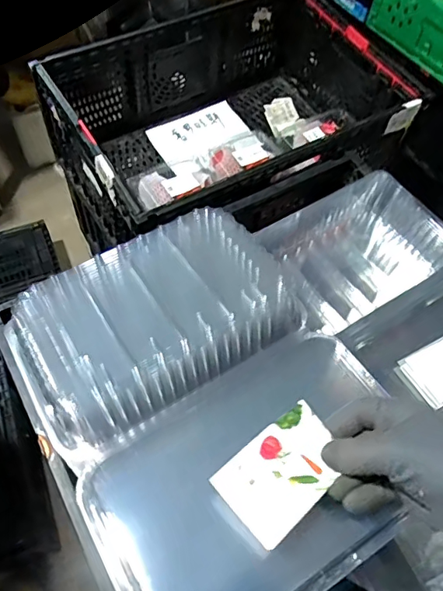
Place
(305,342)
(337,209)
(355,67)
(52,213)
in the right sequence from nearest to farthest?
(305,342)
(337,209)
(355,67)
(52,213)

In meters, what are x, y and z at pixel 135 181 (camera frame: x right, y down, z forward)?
(-0.168, -0.223, 0.938)

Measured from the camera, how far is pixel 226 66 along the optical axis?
1.109 m

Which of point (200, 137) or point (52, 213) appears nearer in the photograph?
point (200, 137)

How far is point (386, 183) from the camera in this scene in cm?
69.7

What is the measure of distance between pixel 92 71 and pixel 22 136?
72.0cm

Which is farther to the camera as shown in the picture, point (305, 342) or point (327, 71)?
point (327, 71)

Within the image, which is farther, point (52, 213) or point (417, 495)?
point (52, 213)

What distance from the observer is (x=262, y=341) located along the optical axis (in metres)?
0.462

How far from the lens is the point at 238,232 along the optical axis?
0.490 meters

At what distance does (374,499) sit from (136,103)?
93.4cm

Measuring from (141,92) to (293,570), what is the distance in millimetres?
942

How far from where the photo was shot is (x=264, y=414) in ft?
1.536

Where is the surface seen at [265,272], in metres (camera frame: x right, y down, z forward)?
(0.042, -0.021, 0.460)

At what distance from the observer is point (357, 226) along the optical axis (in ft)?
2.397

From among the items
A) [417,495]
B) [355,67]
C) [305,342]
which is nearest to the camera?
[417,495]

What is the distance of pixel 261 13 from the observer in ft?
3.447

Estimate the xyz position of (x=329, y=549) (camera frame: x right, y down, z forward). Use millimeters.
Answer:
(84, 197, 371)

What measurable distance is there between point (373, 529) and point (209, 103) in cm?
102.8

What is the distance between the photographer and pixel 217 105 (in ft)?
3.778

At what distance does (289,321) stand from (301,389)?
67 millimetres

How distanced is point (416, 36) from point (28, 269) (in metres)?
1.111

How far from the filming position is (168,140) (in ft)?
3.572
